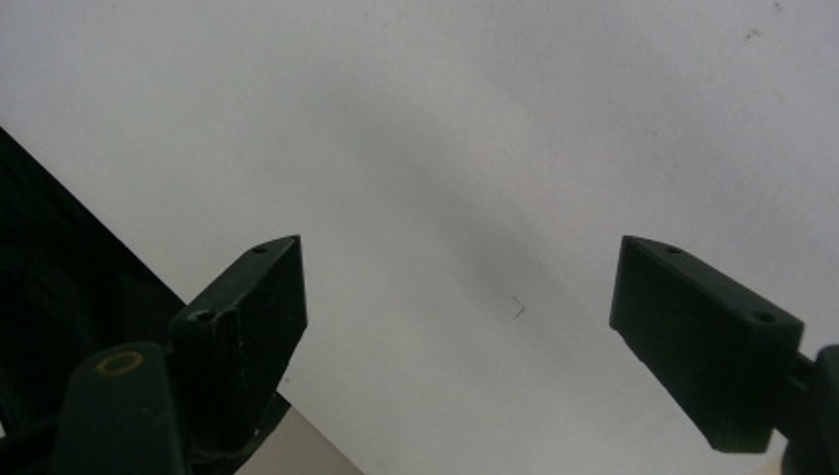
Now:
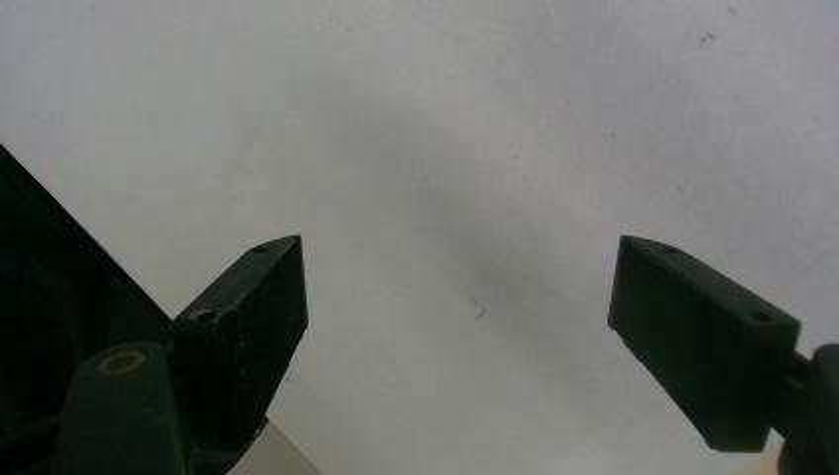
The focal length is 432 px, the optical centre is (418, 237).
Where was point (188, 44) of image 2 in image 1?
[216, 43]
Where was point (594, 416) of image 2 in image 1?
[632, 409]
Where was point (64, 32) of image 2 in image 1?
[84, 31]
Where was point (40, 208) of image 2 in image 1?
[48, 207]
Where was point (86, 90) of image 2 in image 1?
[109, 90]
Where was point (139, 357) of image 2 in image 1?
on the gripper
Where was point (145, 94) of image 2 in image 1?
[171, 94]
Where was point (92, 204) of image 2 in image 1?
[118, 207]
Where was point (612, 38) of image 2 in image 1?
[655, 36]
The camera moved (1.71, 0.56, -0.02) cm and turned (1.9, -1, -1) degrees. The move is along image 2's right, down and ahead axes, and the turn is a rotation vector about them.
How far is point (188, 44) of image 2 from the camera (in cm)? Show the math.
In image 1: (216, 43)
Lens distortion: small
Without the rotation = (216, 43) rotated by (-1.9, 1, 1) degrees = (231, 58)
Disparity in x = 231 − 188 = 43 px
Pixels from centre = 231 − 418 = -187 px
Depth = (focal length × move right − pixels from centre × move ahead) / disparity = (432 × 1.71 − (-187) × (-0.02)) / 43 = (738.72 − 3.74) / 43 = 734.98 / 43 = 17.1 cm
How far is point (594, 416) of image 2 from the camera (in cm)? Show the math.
In image 1: (632, 409)
Lens distortion: small
Without the rotation = (632, 409) rotated by (-1.9, 1, 1) degrees = (641, 431)
Disparity in x = 641 − 594 = 47 px
Pixels from centre = 641 − 418 = 223 px
Depth = (focal length × move right − pixels from centre × move ahead) / disparity = (432 × 1.71 − 223 × (-0.02)) / 47 = (738.72 − (-4.46)) / 47 = 743.18 / 47 = 15.8 cm
